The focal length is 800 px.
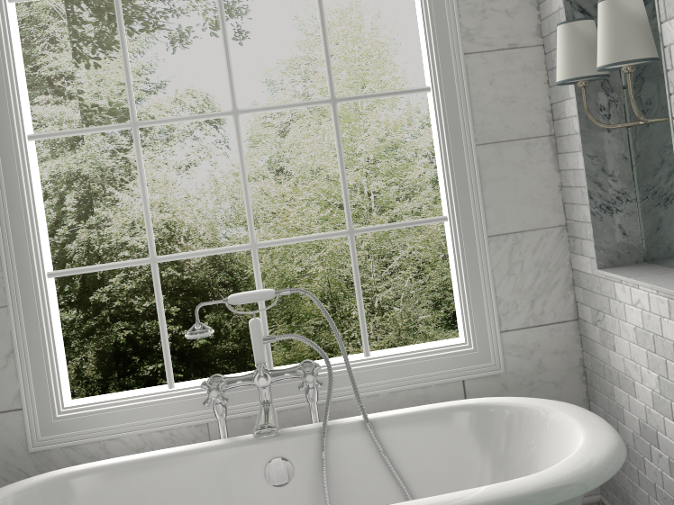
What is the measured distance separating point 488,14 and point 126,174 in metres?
5.65

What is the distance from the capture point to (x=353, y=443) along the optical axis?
9.48 ft

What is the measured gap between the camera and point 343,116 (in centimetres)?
812

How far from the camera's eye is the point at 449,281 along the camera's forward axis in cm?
835

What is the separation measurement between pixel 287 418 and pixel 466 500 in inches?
46.1

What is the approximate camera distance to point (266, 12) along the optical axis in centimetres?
798

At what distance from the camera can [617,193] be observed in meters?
2.88

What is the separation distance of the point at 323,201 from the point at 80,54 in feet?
9.18

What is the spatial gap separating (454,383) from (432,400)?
11 centimetres

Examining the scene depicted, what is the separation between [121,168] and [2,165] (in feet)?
16.9

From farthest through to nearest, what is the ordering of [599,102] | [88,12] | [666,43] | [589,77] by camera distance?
[88,12], [599,102], [589,77], [666,43]

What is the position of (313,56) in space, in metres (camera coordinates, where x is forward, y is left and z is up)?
(8.05, 0.25, 2.00)

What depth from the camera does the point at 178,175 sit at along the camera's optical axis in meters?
8.08

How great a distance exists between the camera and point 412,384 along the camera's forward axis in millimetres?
3178

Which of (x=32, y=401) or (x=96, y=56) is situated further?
(x=96, y=56)

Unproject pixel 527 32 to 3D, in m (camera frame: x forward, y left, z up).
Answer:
(3.09, -0.76, 0.87)

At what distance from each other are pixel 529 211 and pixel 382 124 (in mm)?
5151

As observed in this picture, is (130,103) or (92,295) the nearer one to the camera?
(130,103)

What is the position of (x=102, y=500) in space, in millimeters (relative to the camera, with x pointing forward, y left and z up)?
(2831, 789, -835)

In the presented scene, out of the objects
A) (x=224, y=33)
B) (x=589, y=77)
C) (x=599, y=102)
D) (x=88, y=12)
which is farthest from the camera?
(x=88, y=12)

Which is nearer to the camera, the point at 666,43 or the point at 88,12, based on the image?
the point at 666,43

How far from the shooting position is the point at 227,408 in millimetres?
2979

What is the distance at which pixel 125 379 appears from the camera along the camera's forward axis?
822cm
